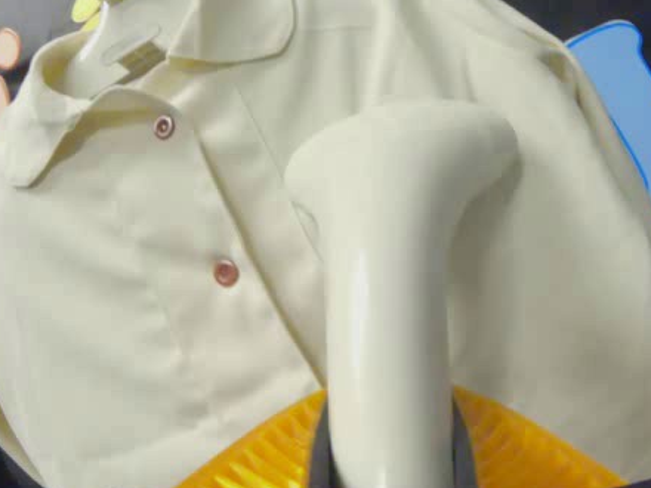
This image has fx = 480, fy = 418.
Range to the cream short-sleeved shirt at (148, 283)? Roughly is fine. approx. 0.24 m
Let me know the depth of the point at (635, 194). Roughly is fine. approx. 0.20 m
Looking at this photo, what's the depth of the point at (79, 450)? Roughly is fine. approx. 0.24 m
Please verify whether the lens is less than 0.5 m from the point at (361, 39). yes
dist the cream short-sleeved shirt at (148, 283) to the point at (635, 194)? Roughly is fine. approx. 0.25 m
